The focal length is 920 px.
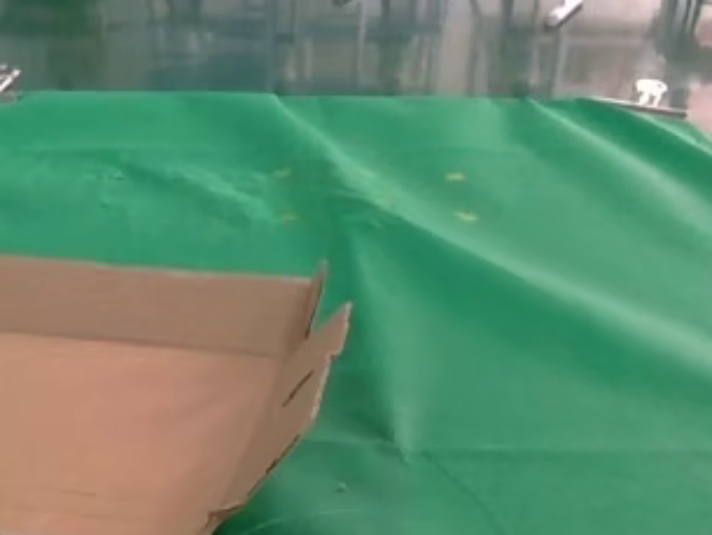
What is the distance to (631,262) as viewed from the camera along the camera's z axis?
1.677ft

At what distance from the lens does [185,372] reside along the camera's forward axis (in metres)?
0.395

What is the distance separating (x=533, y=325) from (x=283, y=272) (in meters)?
0.131

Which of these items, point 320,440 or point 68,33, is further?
point 68,33

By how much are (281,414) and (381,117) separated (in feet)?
1.337

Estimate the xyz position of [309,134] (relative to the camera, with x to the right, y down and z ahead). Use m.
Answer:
(-0.034, -0.093, 0.657)

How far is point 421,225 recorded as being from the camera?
0.538 m

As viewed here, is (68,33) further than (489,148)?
Yes

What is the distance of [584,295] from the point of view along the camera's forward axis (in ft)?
1.568

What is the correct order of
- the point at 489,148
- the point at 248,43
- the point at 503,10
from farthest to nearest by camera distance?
the point at 503,10 > the point at 248,43 > the point at 489,148

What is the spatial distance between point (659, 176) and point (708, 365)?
0.698 feet

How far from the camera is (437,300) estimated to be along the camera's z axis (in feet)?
1.534

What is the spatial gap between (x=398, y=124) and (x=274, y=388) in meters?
0.339

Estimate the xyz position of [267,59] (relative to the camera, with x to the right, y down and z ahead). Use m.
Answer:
(-0.301, -0.688, 3.086)

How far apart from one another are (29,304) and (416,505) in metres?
0.216

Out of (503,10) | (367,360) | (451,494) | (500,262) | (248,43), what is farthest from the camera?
(503,10)

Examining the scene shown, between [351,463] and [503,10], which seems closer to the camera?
[351,463]

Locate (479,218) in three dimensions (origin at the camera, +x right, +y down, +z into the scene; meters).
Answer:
(0.071, -0.028, 0.551)

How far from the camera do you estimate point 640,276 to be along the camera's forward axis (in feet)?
1.628

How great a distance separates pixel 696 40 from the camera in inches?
129.00

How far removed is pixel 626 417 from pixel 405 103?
0.382m

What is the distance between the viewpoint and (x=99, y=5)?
3.582m

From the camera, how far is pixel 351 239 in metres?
0.520
